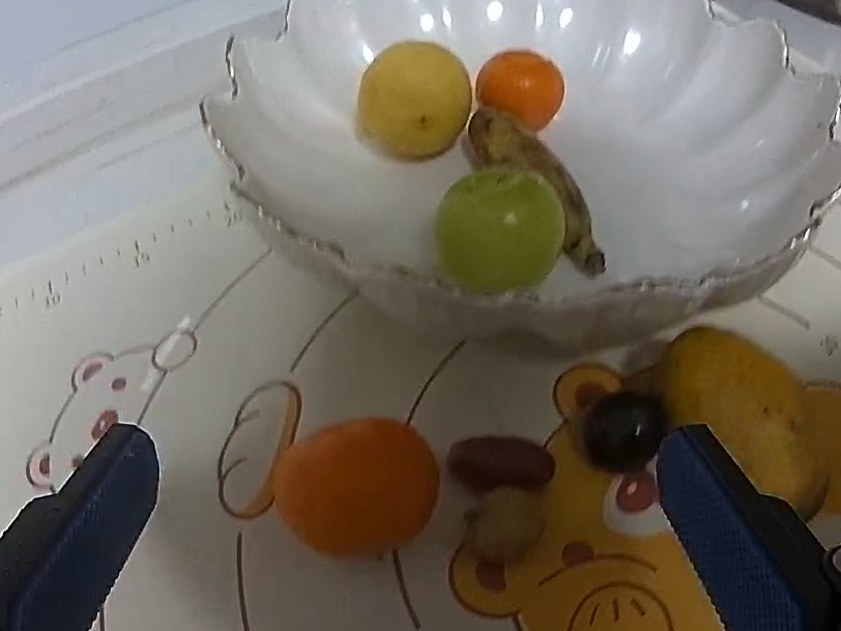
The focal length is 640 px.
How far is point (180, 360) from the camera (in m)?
0.242
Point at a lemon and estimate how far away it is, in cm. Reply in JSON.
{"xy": [416, 87], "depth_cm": 27.9}
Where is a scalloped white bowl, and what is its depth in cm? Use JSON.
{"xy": [704, 158], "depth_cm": 29.7}
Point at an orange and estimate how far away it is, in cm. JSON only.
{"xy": [520, 82], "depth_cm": 30.3}
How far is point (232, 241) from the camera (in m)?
0.291
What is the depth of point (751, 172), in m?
0.270
